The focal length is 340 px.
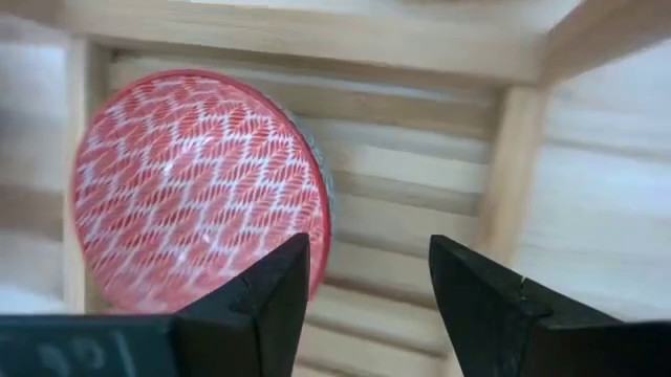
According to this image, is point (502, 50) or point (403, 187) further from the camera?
point (403, 187)

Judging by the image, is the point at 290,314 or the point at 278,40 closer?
the point at 290,314

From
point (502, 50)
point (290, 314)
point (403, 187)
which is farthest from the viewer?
point (403, 187)

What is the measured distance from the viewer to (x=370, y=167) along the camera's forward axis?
0.187 metres

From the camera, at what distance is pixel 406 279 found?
191 millimetres

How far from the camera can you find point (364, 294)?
197mm

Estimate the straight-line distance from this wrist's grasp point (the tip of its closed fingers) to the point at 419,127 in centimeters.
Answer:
9.2

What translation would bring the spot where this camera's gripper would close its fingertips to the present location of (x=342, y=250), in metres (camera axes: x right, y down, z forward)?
(-0.010, 0.016, 0.087)

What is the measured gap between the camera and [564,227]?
6.65 inches

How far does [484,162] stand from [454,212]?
0.030 metres

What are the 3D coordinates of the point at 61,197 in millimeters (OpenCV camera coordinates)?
(-194, 5, 234)

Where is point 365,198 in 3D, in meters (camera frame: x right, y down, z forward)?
(0.013, 0.005, 0.189)

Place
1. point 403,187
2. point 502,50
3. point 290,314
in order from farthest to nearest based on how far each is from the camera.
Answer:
1. point 403,187
2. point 502,50
3. point 290,314

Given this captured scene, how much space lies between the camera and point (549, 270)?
0.172 m

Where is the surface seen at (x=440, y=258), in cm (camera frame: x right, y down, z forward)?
(2.7, 1.9, 9.4)

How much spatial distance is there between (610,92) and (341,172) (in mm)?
134

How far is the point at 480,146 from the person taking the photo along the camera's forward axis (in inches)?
6.81

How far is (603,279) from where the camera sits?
0.168 m

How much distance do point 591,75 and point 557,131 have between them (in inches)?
1.11

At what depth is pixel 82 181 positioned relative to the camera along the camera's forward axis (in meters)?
0.136

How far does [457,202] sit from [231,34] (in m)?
0.146

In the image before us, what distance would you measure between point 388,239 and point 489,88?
9.3cm

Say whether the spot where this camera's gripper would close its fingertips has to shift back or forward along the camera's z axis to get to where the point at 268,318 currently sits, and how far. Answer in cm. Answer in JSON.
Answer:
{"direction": "back", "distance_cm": 4.5}

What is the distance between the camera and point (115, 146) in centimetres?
13.7

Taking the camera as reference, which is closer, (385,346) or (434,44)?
(434,44)

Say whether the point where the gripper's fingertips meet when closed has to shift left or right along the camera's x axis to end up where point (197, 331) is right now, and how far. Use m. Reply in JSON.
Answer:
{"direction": "left", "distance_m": 0.027}
